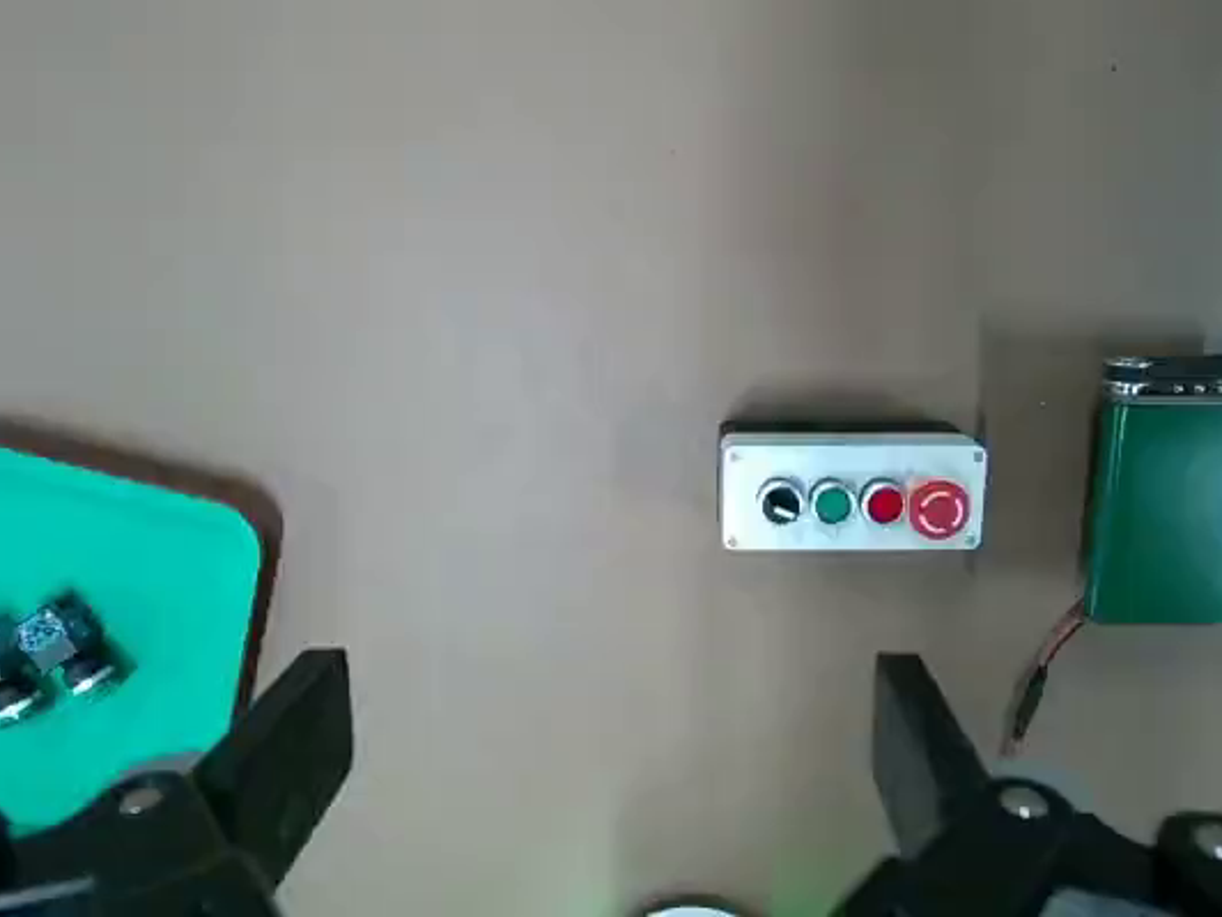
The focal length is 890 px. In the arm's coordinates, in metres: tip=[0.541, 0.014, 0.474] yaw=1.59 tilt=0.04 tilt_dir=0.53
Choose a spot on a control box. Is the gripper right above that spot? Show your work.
Control box: pixel (795, 490)
Going straight down, the gripper lands at: (651, 339)
Gap right in the image ≈ 0.093 m
Gap up in the image ≈ -0.090 m
Image right, in the arm's axes = (cos(yaw), sin(yaw)) = (cos(1.59), sin(1.59)) = (-0.019, 1.000)
Image up, in the arm's axes = (-sin(yaw), cos(yaw)) = (-1.000, -0.019)
Move = gap right × image right + gap up × image up = 0.093 × (-0.019, 1.000) + (-0.090) × (-1.000, -0.019) = (0.088, 0.095) m
Target = tip + move = (0.541, 0.014) + (0.088, 0.095) = (0.629, 0.109) m
Distance to move = √(0.088² + 0.095²) = 0.129 m
Lined up (within 0.02 m)? 0.129 ≥ 0.02, so no
